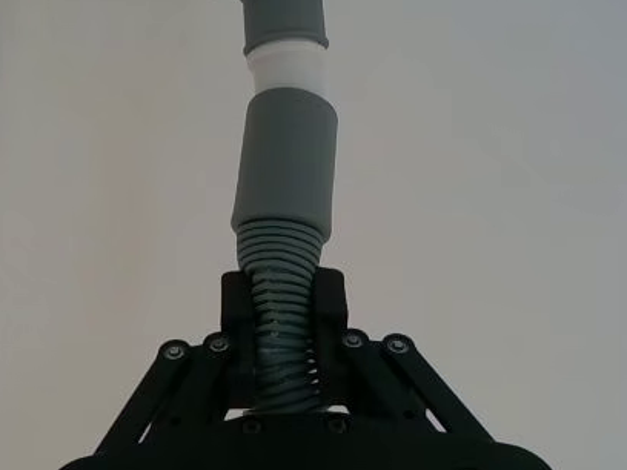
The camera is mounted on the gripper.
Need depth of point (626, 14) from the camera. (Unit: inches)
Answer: ~17.7 inches
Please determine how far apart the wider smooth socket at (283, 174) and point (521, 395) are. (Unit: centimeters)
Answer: ~36.0 centimeters
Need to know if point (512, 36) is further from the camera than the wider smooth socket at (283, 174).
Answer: yes
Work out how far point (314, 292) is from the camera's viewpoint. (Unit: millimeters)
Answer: ~158 millimeters
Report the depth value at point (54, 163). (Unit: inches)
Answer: ~17.0 inches
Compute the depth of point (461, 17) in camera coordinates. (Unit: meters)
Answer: ~0.442 meters
